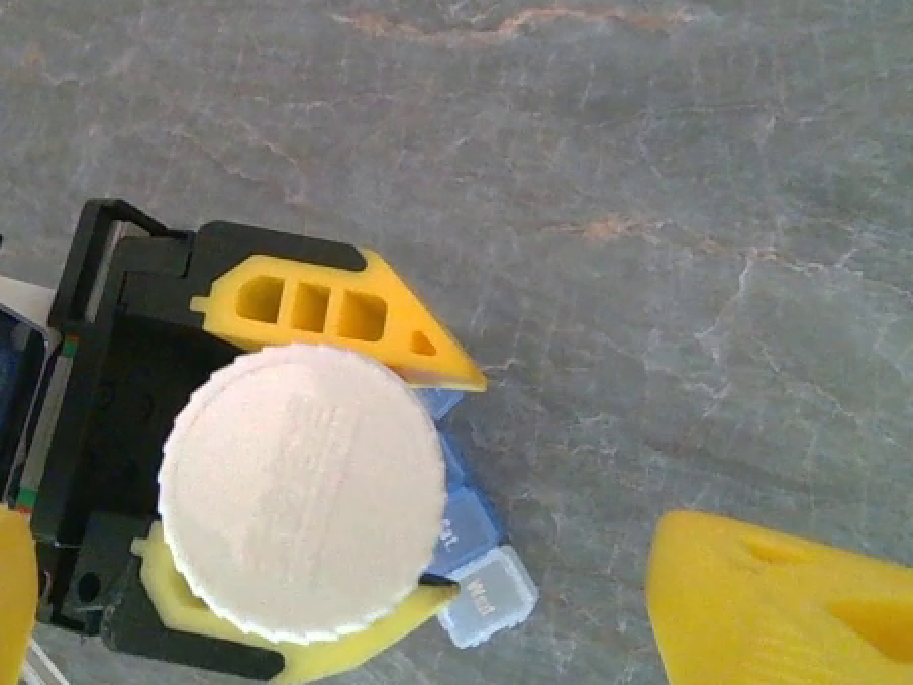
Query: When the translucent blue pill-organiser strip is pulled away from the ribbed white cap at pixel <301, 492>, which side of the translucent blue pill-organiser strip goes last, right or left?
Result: Left.
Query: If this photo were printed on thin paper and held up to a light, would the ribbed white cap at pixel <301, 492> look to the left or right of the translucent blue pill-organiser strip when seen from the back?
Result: Right.
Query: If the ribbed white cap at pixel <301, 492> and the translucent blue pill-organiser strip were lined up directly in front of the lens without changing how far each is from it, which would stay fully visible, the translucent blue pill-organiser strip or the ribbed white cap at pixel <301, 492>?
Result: The ribbed white cap.
